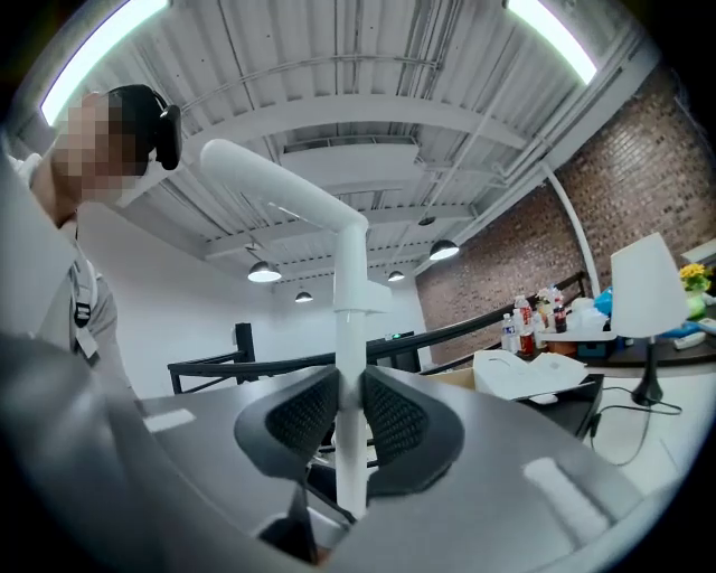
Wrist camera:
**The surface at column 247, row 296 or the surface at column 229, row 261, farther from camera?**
surface at column 247, row 296

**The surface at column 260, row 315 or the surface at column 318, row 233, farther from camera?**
surface at column 260, row 315

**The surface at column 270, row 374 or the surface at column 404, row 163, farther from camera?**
surface at column 404, row 163

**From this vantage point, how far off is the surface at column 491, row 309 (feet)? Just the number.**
10.1

